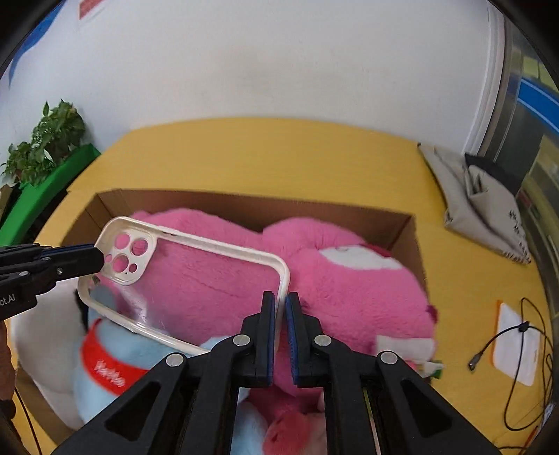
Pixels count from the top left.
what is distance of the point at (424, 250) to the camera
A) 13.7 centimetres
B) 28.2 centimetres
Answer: B) 28.2 centimetres
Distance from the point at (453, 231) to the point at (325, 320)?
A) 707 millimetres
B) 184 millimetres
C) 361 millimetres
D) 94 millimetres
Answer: C) 361 millimetres
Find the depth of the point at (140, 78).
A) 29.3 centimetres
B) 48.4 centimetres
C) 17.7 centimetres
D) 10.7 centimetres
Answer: B) 48.4 centimetres
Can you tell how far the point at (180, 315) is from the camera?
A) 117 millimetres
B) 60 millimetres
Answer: A) 117 millimetres
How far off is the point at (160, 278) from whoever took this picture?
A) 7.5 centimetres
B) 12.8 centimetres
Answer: B) 12.8 centimetres
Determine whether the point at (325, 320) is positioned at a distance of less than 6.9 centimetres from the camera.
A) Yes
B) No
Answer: B) No
